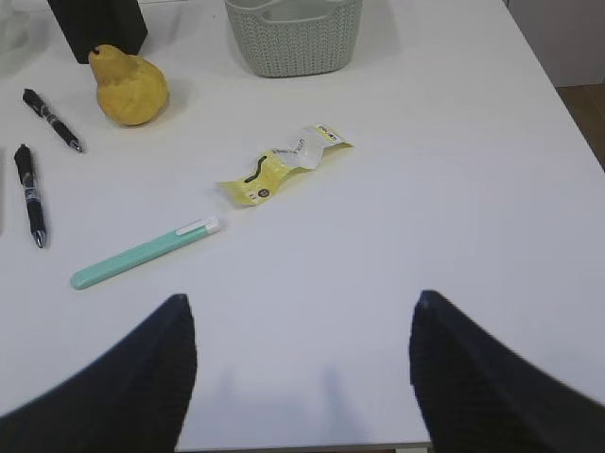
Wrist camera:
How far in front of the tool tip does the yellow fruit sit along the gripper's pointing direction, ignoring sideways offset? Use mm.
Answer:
384
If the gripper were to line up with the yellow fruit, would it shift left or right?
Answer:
left
